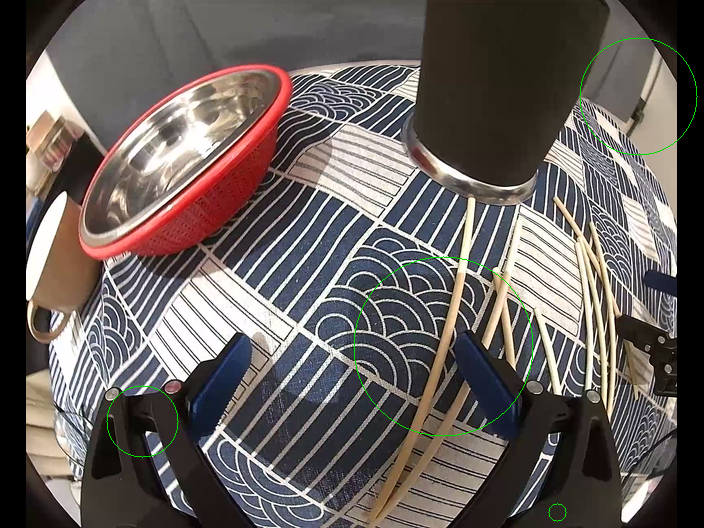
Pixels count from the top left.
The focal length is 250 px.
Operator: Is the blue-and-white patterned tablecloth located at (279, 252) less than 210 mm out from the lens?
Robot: Yep
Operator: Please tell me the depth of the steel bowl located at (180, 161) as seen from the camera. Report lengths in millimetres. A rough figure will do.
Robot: Roughly 159 mm
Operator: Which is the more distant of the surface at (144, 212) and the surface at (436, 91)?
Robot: The surface at (436, 91)
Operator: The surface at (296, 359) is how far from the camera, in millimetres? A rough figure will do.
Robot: Roughly 114 mm
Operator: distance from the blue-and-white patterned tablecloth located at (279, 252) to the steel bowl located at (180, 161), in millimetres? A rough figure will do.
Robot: Roughly 128 mm
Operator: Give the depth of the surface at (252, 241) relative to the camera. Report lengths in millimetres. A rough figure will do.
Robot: Roughly 143 mm
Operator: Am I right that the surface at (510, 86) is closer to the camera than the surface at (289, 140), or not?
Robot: Yep
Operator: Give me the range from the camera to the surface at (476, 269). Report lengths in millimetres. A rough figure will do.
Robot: Roughly 128 mm
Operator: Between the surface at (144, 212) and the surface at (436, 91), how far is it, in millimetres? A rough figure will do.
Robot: Roughly 163 mm
